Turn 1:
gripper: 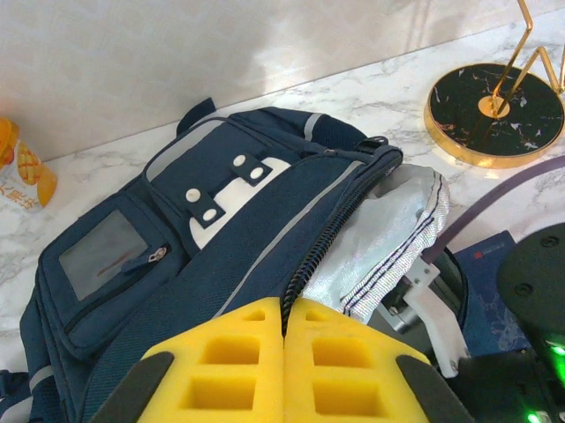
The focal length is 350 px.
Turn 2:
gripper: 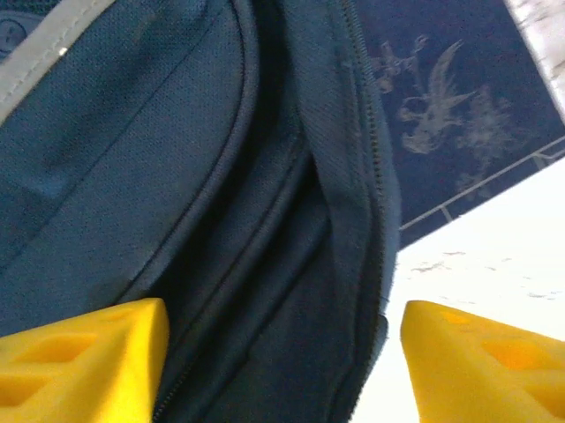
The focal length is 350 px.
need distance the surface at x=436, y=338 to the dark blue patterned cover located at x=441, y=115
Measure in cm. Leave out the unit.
11.2
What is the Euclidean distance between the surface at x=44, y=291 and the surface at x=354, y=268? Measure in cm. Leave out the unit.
8.4
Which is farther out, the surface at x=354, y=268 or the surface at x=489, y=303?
surface at x=489, y=303
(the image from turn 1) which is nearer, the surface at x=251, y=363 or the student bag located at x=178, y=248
surface at x=251, y=363
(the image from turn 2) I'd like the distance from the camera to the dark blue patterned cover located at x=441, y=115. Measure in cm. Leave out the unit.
15.4
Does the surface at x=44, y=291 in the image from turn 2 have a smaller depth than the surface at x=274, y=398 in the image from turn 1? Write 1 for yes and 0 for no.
0
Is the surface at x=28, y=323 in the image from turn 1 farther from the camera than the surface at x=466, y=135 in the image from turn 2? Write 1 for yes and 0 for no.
1
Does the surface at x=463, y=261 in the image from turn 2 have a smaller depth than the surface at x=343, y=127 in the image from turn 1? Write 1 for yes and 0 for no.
1
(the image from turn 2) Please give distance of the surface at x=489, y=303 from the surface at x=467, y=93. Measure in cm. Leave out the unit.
10.0
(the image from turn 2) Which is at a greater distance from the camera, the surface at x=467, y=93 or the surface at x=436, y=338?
surface at x=467, y=93
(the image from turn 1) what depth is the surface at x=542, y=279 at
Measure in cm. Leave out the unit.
14.4
